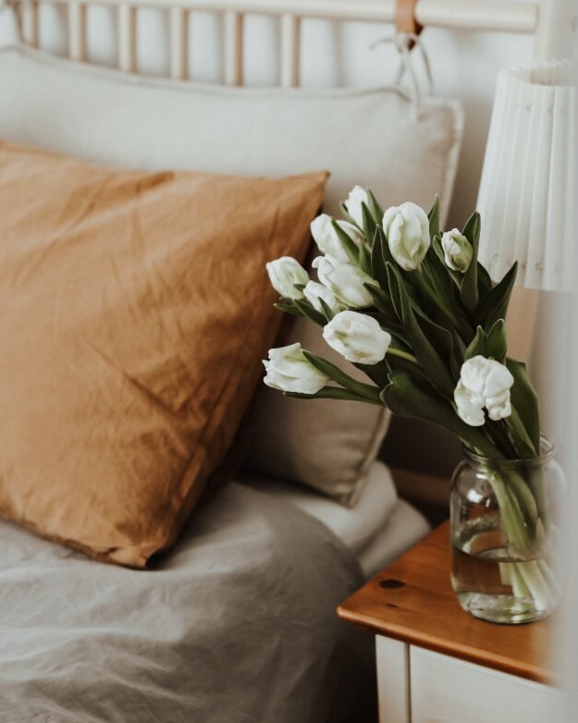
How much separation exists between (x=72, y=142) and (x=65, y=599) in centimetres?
74

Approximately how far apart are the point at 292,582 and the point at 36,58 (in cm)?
98

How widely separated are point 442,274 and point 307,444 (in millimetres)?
422

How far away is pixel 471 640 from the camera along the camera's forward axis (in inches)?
42.9

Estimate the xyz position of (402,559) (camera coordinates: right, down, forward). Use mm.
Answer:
(129, 224, 1266)

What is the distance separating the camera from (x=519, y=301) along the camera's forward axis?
4.31 ft

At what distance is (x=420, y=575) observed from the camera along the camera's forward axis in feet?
4.01

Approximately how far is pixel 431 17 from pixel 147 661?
34.0 inches

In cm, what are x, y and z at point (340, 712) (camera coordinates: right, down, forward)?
(6, 40, 127)

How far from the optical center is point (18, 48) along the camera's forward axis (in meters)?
1.80

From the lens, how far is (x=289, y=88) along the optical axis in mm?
1543

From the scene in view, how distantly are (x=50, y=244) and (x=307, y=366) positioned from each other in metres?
0.51

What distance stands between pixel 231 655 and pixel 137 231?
505 mm

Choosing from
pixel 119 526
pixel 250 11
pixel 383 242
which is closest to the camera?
pixel 383 242

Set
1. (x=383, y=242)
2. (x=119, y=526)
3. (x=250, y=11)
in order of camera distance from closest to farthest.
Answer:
(x=383, y=242), (x=119, y=526), (x=250, y=11)

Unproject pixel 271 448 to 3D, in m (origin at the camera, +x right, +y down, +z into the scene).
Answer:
(-0.02, 0.11, 1.38)

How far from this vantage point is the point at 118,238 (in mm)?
1333

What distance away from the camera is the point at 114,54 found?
1.89 m

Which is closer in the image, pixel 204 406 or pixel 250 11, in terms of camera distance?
pixel 204 406

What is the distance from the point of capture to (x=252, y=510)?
130 cm

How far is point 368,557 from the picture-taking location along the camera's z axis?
138cm

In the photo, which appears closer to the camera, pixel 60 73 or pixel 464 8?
pixel 464 8

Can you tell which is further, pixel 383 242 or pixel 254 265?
pixel 254 265
